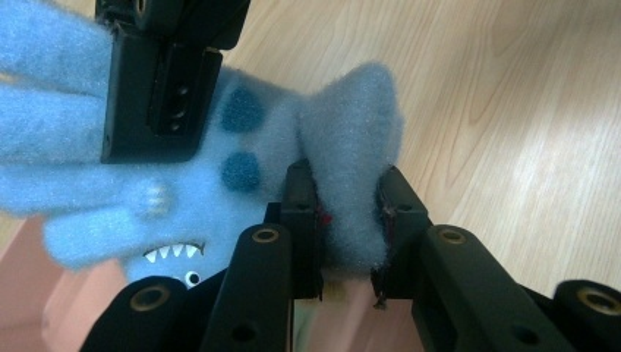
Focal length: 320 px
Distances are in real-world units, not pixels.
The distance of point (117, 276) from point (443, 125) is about 0.270 m.
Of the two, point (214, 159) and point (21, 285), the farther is point (21, 285).
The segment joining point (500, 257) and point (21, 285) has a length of 0.328 m.
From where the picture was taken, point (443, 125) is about 0.228 m away.
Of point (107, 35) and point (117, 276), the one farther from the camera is point (117, 276).
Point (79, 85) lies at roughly 0.103 m from the camera.
